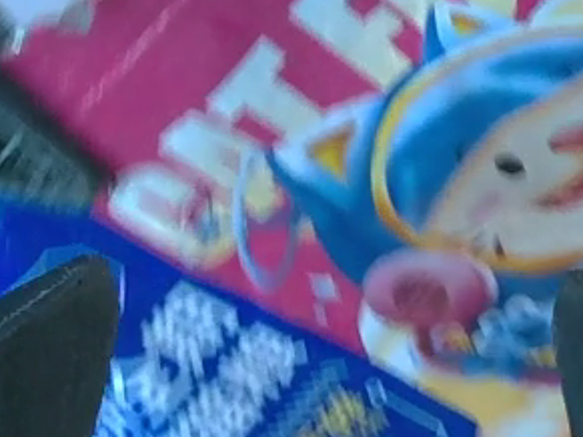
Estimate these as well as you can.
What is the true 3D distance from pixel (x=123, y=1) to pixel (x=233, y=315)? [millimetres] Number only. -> 91
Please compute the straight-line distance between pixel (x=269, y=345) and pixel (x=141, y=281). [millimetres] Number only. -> 40
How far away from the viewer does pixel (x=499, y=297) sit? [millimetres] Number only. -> 228
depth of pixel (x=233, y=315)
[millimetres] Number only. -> 224
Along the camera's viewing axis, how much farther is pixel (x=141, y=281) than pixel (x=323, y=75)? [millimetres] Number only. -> 39
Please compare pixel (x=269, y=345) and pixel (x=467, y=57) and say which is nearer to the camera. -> pixel (x=467, y=57)
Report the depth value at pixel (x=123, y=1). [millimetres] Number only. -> 164
